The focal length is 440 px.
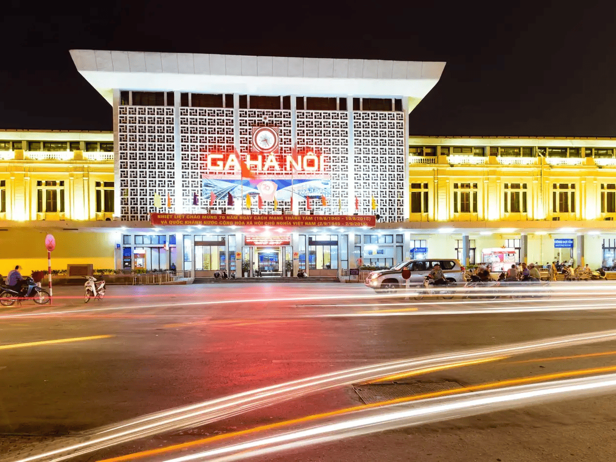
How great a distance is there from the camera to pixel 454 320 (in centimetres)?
1279

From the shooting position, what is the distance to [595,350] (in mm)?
9049

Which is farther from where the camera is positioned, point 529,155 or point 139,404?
point 529,155

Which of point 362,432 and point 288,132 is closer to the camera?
point 362,432

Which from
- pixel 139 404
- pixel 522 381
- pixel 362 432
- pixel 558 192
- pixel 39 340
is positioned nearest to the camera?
pixel 362 432

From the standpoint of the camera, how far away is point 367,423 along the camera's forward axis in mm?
5184

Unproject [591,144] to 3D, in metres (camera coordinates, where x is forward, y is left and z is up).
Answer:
(37.81, -24.02, 7.35)

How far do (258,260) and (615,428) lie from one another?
2873 centimetres

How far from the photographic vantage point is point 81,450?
14.7ft

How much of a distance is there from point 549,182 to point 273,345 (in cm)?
3432

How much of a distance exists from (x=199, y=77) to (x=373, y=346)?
2639cm

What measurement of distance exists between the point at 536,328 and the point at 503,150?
29.3 meters

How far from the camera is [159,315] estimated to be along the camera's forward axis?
14.2m

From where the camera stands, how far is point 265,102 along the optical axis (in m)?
32.8

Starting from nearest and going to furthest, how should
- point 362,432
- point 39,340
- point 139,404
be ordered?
point 362,432, point 139,404, point 39,340

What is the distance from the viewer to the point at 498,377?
708 centimetres

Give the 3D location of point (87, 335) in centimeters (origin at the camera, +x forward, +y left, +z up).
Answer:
(1071, 547, -259)

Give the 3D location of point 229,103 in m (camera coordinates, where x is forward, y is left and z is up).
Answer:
(32.49, 5.87, 9.51)

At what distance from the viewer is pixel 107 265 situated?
3153cm

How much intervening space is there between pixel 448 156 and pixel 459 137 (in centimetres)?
204

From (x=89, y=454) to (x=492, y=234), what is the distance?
118 ft

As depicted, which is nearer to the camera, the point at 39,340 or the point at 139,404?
the point at 139,404

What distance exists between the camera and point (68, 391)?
639 cm
